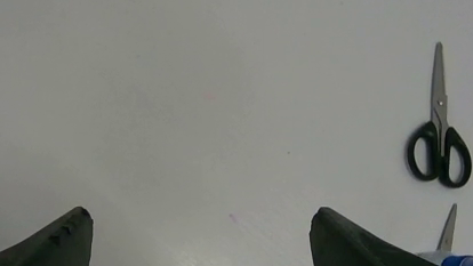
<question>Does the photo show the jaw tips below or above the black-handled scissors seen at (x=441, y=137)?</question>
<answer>The jaw tips appear below the black-handled scissors seen at (x=441, y=137) in the photo.</answer>
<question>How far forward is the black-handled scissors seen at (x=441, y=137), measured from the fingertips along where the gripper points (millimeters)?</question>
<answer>It's 211 mm.</answer>
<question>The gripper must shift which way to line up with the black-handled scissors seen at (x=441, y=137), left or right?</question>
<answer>Right, I think.</answer>
